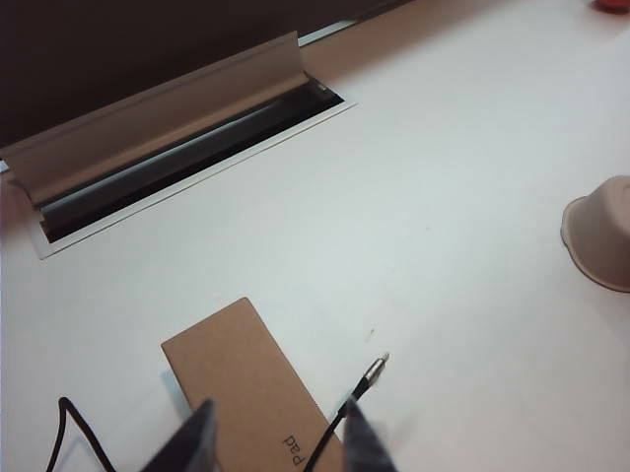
Input: Please tell me whether the point at (3,143) or the point at (596,62) is farther from the camera.
Output: Farther: the point at (596,62)
Input: Tell me the distance between the camera and the point at (96,48).
Output: Around 483 mm.
Input: In this picture, how far from the camera is the point at (96,19)?
Output: I'd say 462 mm.
Input: camera to the point at (459,283) distance pls
Output: Somewhere near 402 mm.
Input: What is the true 3D distance from the point at (233,160) to the point at (3,143)?
Output: Roughly 243 mm in a straight line.
Input: I'd like the distance from the camera to the point at (233,160).
Output: About 519 mm.
